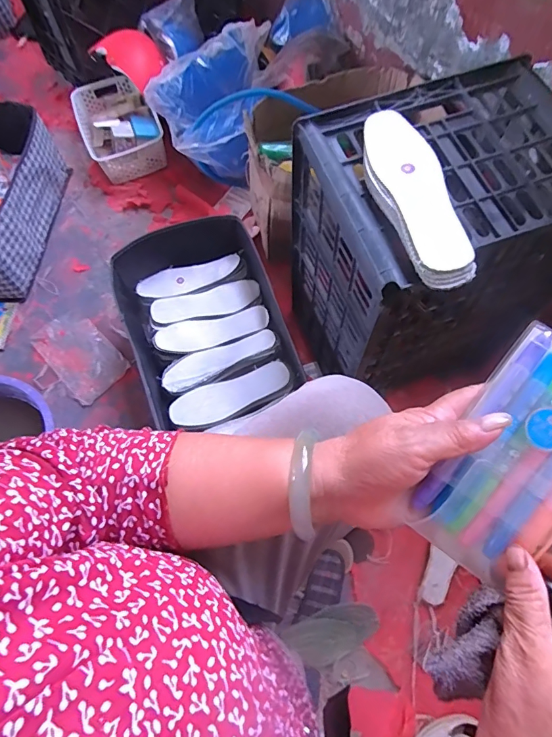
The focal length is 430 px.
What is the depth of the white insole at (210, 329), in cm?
84.2
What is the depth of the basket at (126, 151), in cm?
114.8
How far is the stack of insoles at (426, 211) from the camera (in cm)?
46.5
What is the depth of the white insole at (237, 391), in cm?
76.4
